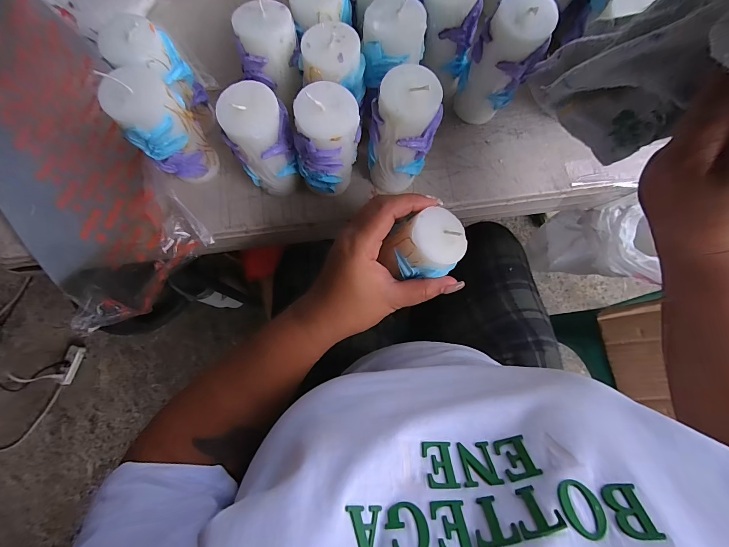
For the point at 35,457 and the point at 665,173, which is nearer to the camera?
the point at 665,173

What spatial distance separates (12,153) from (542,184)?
0.56 m

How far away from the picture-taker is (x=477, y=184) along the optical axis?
0.35 m

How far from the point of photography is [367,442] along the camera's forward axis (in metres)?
0.18

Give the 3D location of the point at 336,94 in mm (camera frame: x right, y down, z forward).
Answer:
(-20, -129, 241)

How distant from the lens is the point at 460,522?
0.15 m

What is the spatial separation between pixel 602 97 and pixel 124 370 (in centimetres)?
129.4

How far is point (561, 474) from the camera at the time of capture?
16.2 centimetres

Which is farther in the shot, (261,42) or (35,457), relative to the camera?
(35,457)

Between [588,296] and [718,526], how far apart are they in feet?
3.54

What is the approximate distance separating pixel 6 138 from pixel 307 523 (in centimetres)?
49.9

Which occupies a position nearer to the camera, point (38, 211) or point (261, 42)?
point (261, 42)

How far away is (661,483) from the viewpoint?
0.16 m

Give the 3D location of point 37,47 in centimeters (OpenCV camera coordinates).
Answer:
(-35.7, -24.7, 36.5)

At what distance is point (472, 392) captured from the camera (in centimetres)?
21.0

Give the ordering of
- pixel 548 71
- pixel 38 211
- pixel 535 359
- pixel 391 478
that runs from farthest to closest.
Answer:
pixel 535 359
pixel 38 211
pixel 548 71
pixel 391 478

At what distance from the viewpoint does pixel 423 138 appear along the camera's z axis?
0.26 metres

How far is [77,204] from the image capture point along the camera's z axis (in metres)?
0.34

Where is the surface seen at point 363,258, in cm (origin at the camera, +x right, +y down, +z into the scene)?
(0.0, -1.1, 24.3)

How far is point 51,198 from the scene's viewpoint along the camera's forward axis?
343mm

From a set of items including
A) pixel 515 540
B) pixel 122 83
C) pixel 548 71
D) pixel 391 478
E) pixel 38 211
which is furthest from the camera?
pixel 38 211

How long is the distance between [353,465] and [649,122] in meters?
0.27

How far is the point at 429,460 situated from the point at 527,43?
11.99 inches
